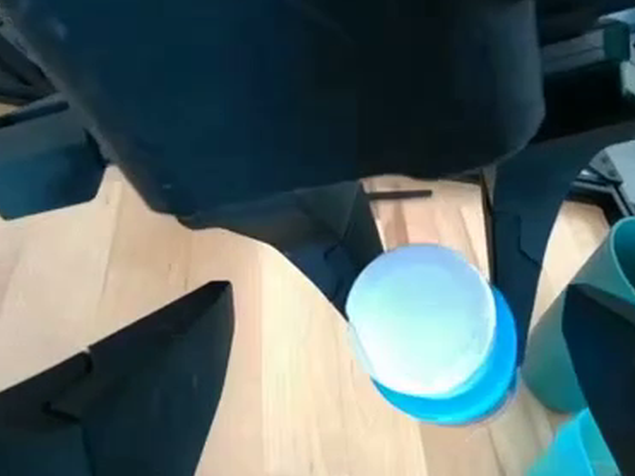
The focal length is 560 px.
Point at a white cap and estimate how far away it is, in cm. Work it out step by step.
Position in the image: (421, 307)
Edges: (421, 245), (421, 394)
Size in the image = 394 - 245 = 149 px
True size ≈ 2.6 cm
Distance from the camera = focal length × true size / size in the image = 560 × 2.6 / 149 = 9.8 cm
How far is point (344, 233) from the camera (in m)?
0.133
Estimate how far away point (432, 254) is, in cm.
10.1
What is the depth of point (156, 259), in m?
0.346
